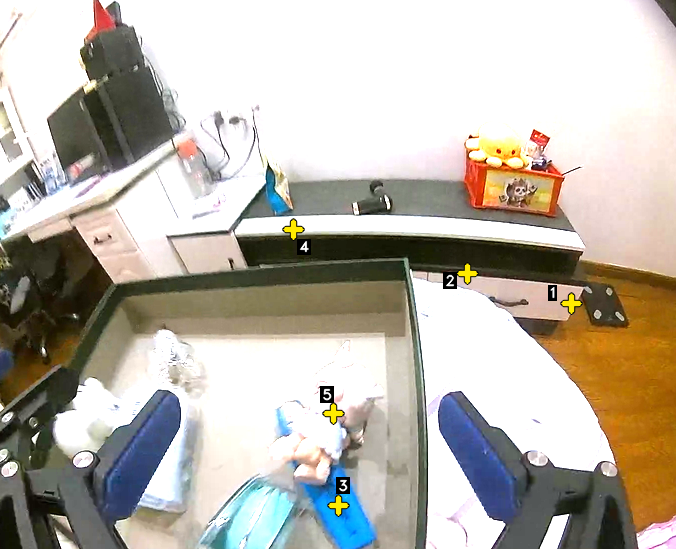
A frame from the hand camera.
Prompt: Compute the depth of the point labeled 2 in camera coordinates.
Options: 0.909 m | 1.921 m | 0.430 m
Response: 0.909 m

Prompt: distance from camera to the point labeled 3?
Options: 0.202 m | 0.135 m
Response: 0.135 m

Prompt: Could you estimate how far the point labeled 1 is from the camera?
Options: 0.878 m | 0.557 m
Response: 0.878 m

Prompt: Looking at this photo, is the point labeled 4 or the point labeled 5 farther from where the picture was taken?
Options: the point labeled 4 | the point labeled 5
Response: the point labeled 4

